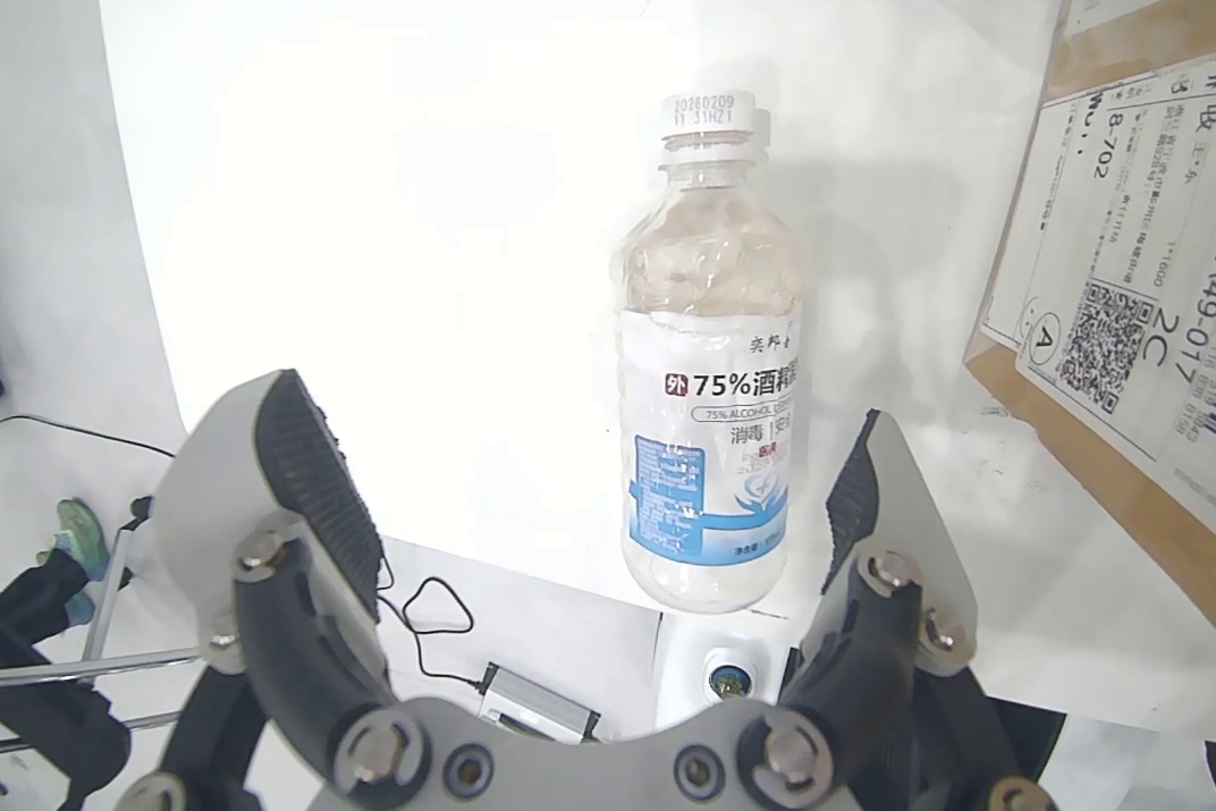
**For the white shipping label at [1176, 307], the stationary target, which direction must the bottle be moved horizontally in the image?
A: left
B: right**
B

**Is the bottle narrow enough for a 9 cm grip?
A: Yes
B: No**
A

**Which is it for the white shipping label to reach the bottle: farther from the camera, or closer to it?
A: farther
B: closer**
A

